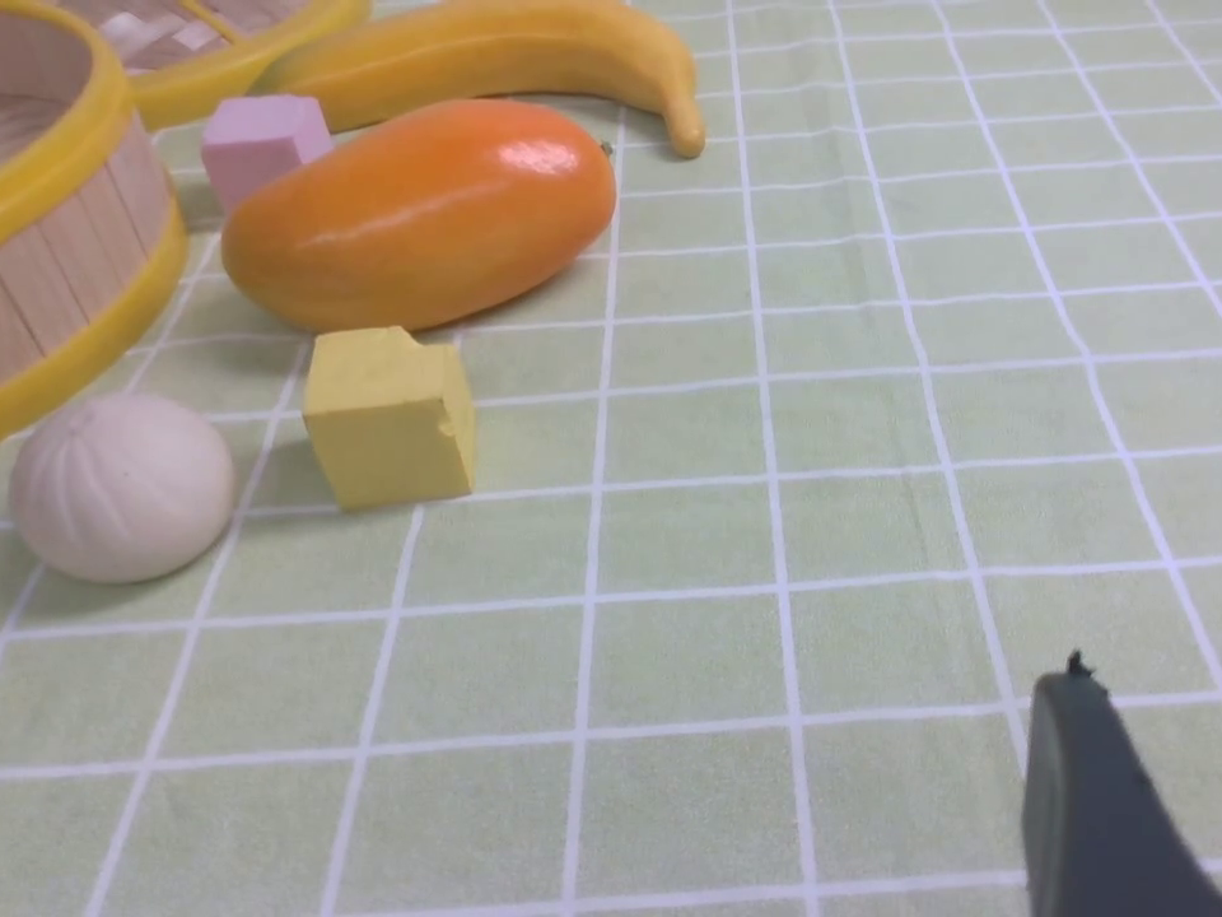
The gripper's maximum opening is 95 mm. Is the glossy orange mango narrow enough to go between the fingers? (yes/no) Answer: yes
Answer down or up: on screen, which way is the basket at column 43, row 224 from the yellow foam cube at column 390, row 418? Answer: up
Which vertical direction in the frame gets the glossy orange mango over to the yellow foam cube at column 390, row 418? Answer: down
